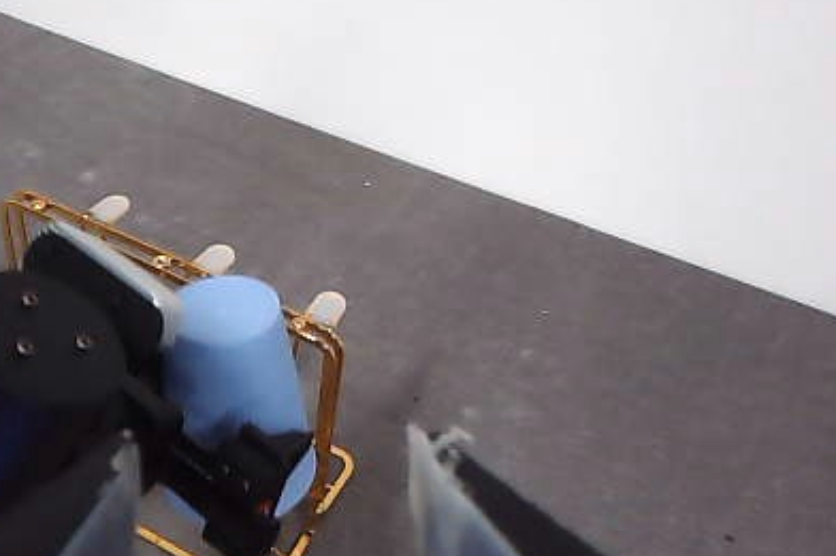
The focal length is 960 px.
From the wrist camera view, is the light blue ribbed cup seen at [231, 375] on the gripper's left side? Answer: Yes.
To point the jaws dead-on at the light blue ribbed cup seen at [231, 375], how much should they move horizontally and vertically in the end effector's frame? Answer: 2.3 centimetres to the left, 9.0 centimetres down.
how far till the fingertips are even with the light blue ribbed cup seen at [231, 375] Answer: 20.8 centimetres.
